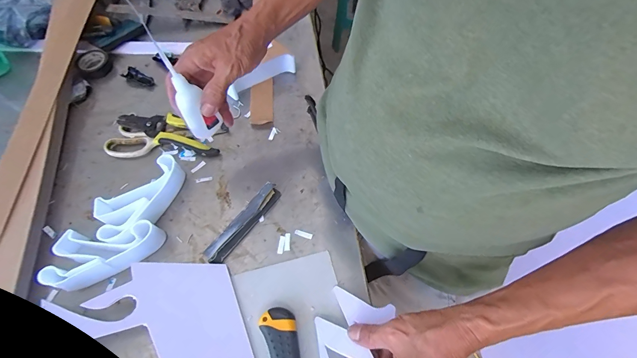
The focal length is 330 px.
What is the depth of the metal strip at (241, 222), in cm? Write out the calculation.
Endpoints: (275, 186), (206, 262)
Real size ≈ 14.5 cm
Apparent size = √((275 - 206)² + (262 - 186)²) = 103 px
Depth = focal length · real size / apparent size = 330 · 14.5 / 103 = 46.5 cm
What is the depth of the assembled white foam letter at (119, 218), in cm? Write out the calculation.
Endpoints: (36, 278), (185, 179)
Real size ≈ 24.5 cm
Apparent size = √((185 - 36)² + (278 - 179)²) = 179 px
Depth = focal length · real size / apparent size = 330 · 24.5 / 179 = 45.2 cm
